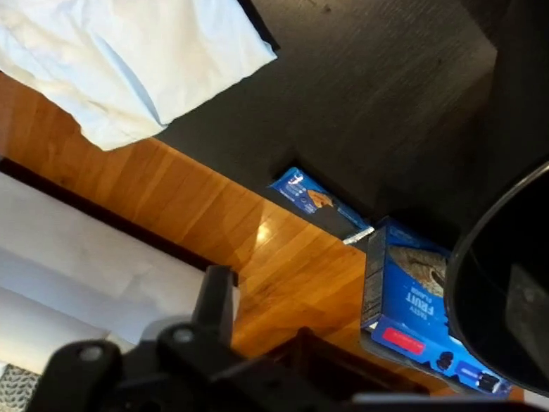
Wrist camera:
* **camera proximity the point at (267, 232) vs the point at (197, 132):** point at (197, 132)
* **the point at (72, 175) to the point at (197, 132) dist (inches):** 55.0
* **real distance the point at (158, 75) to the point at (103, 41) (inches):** 2.4
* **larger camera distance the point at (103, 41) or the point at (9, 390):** point at (9, 390)
